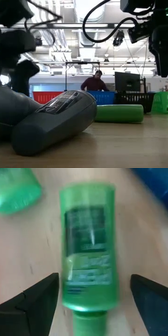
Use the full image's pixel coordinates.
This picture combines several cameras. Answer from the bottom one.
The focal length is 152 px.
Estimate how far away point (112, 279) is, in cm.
9.0
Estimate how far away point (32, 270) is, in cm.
11.6
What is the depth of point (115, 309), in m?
0.110
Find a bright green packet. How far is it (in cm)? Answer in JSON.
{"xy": [87, 252], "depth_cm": 8.9}
